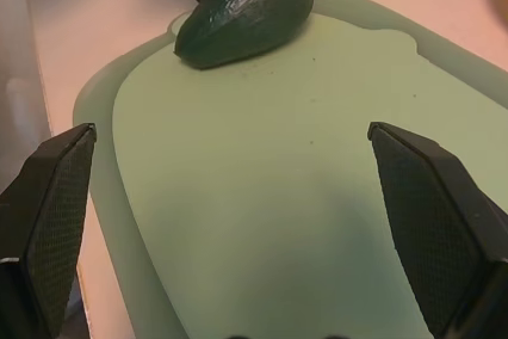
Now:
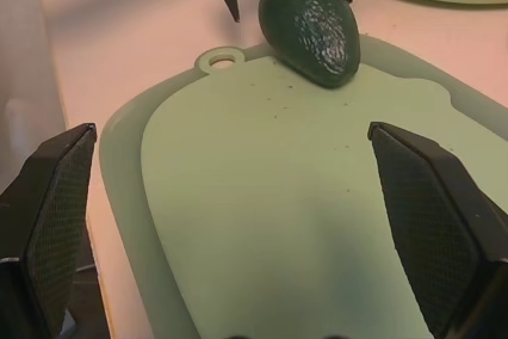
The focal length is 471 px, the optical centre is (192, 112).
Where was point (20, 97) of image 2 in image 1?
[18, 76]
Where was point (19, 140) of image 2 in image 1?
[21, 119]
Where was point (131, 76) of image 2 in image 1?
[107, 45]
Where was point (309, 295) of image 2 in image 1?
[268, 242]
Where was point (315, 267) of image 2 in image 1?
[275, 216]
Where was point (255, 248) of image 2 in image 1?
[219, 202]
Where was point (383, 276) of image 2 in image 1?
[339, 220]
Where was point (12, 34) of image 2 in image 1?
[5, 13]
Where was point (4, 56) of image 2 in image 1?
out of view
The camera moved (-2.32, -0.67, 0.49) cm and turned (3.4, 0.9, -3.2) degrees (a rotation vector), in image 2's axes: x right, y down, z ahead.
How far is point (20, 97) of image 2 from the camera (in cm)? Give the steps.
Match in image 1: (18, 76)
Lens distortion: small
With the camera's turn undone = (18, 76) rotated by (-3.4, -0.9, 3.2) degrees = (12, 94)
Disparity in x = 12 − 20 = -8 px, too small to triangulate
Estimated depth ≈ 115.0 cm
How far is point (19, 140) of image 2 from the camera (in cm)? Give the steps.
Match in image 1: (21, 119)
Lens distortion: small
With the camera's turn undone = (21, 119) rotated by (-3.4, -0.9, 3.2) degrees = (11, 137)
Disparity in x = 11 − 19 = -8 px, too small to triangulate
Estimated depth ≈ 120.6 cm
